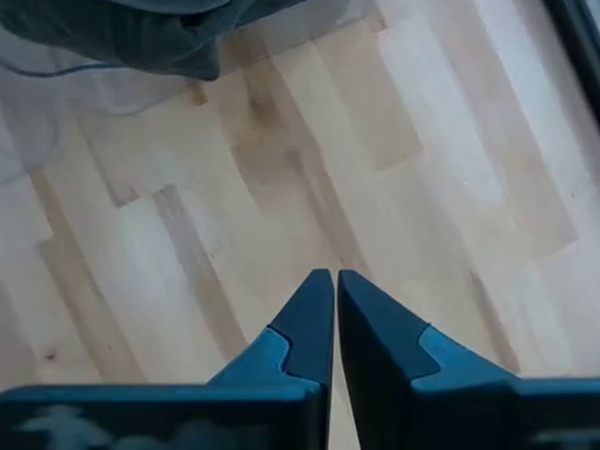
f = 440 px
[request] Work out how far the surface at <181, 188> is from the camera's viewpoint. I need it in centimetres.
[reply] Around 30.8 centimetres.
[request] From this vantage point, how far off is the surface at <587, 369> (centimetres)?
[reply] Looks like 33.3 centimetres.
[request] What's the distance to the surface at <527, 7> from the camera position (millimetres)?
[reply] The camera is 342 millimetres from the surface at <527, 7>.
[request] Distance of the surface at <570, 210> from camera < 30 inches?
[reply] Yes.
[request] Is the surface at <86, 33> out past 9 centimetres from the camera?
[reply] Yes.
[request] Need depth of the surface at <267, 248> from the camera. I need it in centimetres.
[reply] 31.3 centimetres from the camera.
